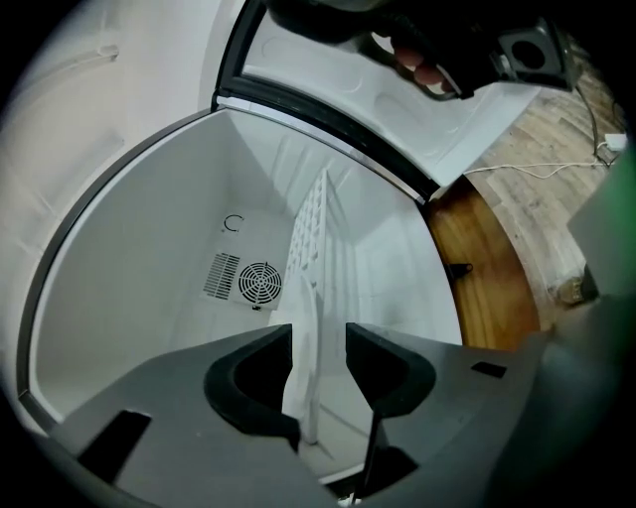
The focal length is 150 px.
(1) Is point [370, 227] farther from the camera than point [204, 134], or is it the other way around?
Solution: point [370, 227]
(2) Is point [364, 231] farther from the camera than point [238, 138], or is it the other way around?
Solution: point [364, 231]
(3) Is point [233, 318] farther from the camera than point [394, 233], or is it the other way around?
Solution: point [394, 233]
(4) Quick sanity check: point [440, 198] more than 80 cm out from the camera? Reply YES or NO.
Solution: NO
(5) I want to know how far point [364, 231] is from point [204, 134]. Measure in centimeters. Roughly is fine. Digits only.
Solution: 44
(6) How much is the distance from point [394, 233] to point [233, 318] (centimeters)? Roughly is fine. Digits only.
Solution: 43
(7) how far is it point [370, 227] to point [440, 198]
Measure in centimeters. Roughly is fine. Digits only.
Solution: 22
